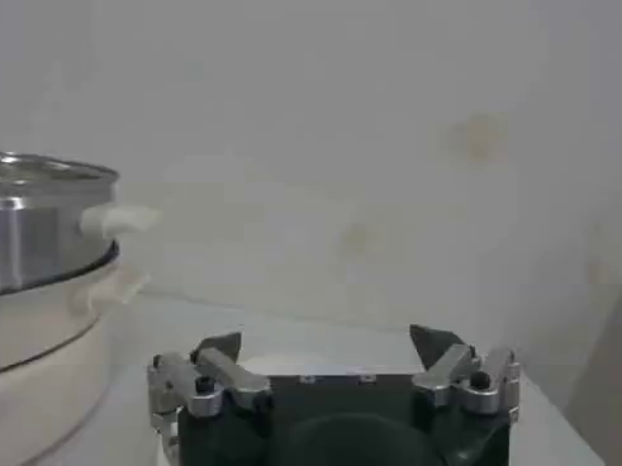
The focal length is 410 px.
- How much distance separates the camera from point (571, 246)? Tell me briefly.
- Around 62.6 centimetres.
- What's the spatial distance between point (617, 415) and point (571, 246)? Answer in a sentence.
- It comes to 30.3 centimetres.
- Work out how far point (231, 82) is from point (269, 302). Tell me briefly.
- 34.3 centimetres
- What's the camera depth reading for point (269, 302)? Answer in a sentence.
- It's about 66.6 centimetres away.
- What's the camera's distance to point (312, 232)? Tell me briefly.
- Estimated at 64.4 centimetres.
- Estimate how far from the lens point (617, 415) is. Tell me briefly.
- 66.9 centimetres or so.
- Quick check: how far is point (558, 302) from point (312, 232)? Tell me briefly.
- Close to 39.9 centimetres.
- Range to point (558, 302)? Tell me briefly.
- Somewhere near 64.2 centimetres.
